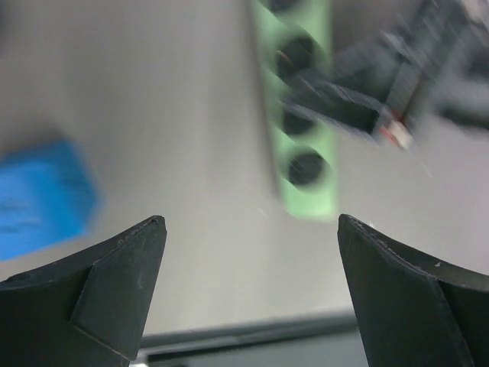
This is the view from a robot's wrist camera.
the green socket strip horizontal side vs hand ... Right
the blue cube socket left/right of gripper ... Left
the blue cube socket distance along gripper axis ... 33 mm
